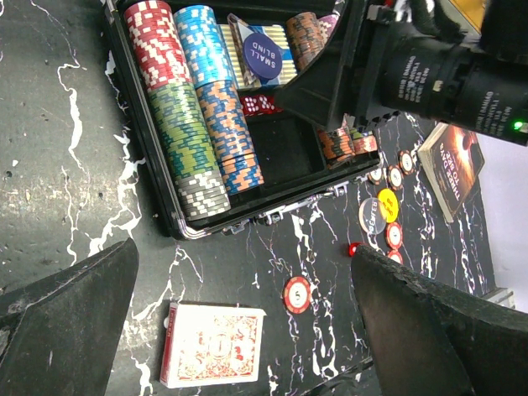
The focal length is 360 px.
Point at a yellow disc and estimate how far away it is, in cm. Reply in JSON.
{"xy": [388, 197], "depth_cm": 52.5}
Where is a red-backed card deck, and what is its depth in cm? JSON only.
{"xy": [212, 343], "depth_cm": 31.3}
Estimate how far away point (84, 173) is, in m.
0.284
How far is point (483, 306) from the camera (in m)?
0.081
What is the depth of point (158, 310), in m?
0.307
